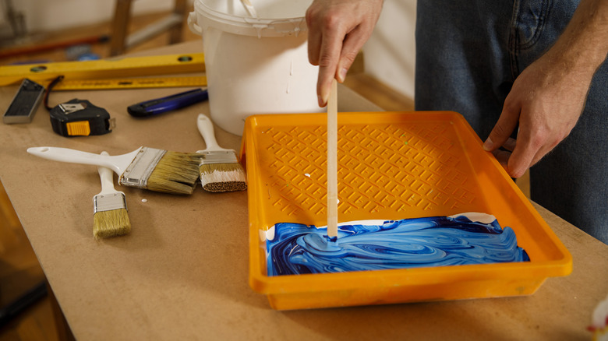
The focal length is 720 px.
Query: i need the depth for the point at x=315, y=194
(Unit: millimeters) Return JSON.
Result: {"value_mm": 839}
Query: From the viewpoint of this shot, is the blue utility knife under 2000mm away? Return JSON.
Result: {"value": true}
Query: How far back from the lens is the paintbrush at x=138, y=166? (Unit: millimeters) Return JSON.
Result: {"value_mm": 864}
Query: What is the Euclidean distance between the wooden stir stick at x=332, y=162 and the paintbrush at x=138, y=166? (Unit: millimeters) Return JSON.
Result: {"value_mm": 247}
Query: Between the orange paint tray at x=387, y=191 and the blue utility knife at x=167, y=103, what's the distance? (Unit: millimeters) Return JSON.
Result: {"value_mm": 369}
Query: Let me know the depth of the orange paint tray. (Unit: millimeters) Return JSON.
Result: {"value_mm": 847}
